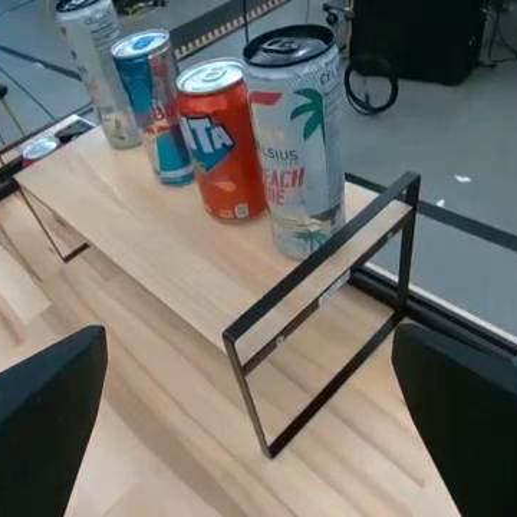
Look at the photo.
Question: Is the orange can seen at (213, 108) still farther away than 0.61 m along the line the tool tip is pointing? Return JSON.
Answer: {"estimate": false}

